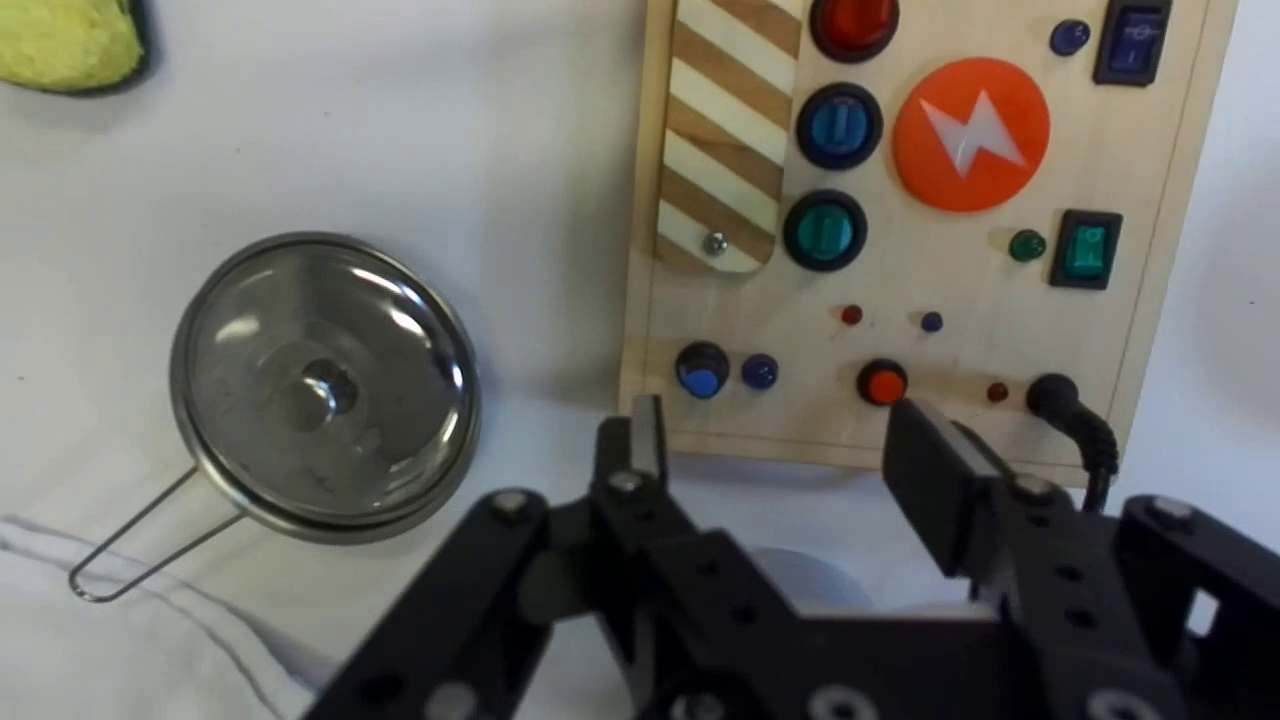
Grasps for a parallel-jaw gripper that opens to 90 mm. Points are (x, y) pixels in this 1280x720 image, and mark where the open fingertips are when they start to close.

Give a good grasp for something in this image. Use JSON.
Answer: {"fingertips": [[761, 234], [889, 225]]}

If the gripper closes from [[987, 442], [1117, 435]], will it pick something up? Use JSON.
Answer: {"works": true}

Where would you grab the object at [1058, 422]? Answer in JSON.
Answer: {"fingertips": [[961, 409], [1151, 434]]}

